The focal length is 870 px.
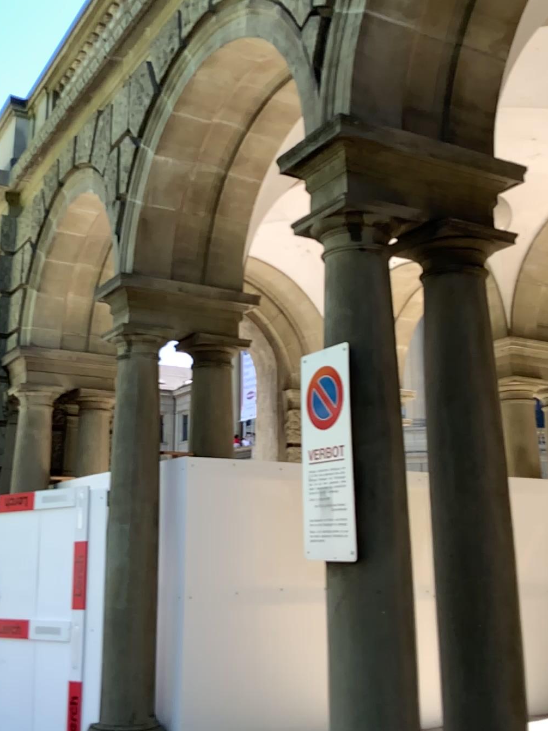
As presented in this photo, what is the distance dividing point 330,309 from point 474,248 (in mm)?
916

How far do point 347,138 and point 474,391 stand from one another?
4.82ft

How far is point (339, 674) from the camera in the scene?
4009mm

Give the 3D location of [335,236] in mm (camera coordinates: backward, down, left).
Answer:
(-4433, -662, -315)

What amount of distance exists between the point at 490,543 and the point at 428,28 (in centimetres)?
273

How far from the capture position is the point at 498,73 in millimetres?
4918

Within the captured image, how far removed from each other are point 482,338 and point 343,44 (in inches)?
68.0

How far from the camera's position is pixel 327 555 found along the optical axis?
4.07 metres

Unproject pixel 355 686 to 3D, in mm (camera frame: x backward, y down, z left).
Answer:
(-3966, 1420, -361)

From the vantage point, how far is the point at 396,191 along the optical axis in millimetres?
4602

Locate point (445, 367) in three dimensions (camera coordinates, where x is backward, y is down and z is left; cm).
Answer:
(-468, 1, -92)

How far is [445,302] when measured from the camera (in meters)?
4.72

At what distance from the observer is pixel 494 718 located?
424 centimetres

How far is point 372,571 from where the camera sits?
13.2ft

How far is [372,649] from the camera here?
3973 mm

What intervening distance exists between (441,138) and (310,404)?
1.73m

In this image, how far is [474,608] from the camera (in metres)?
4.34
